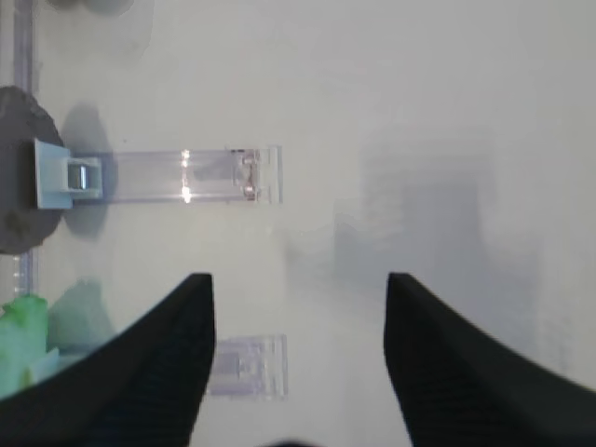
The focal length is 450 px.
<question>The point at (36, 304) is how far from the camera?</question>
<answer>26.8 cm</answer>
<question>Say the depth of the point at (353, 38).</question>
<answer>30.6 cm</answer>
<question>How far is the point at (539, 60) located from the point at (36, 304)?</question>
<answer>35.0 cm</answer>
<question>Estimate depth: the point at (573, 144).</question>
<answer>30.4 cm</answer>
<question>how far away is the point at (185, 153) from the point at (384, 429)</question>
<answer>22.7 cm</answer>
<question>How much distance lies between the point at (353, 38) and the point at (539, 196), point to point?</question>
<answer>16.3 cm</answer>
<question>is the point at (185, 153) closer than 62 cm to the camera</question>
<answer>yes</answer>
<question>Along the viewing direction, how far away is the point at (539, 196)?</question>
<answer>30.4 cm</answer>
